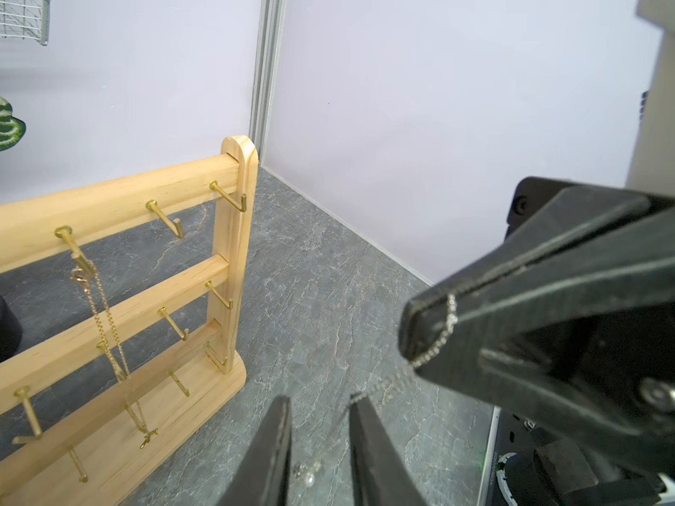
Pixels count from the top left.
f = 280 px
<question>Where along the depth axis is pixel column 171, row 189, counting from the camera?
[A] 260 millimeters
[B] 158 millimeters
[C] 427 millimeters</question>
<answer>[B] 158 millimeters</answer>
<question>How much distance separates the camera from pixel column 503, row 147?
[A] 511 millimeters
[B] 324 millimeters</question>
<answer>[A] 511 millimeters</answer>
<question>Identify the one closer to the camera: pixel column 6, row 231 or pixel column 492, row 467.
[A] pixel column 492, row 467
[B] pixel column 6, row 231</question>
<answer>[B] pixel column 6, row 231</answer>
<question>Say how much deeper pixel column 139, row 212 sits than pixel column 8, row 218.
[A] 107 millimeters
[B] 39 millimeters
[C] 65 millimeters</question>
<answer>[B] 39 millimeters</answer>
